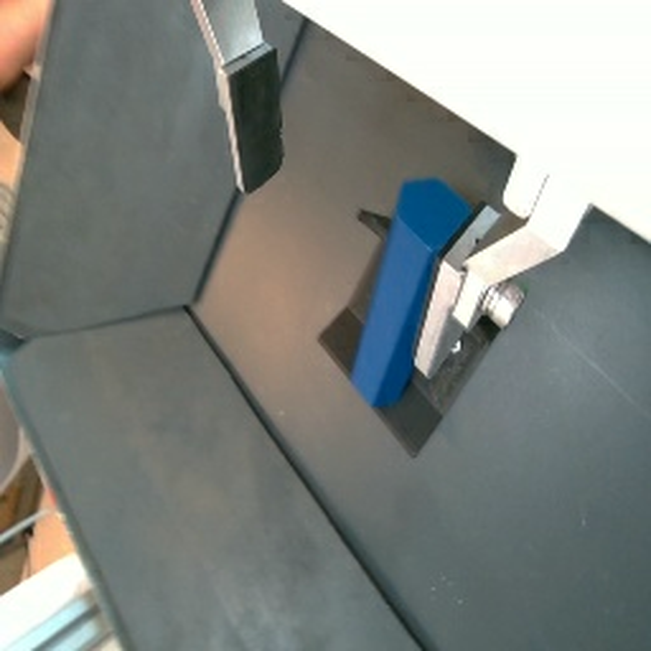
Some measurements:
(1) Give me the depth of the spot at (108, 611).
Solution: roughly 39.2 cm
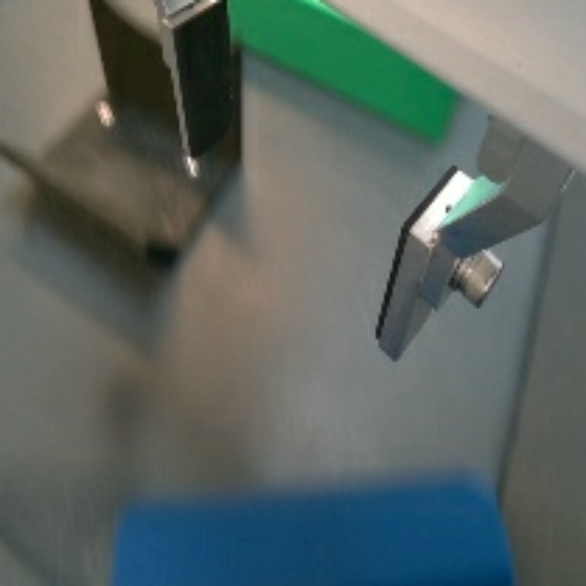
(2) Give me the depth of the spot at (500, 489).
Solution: roughly 22.2 cm
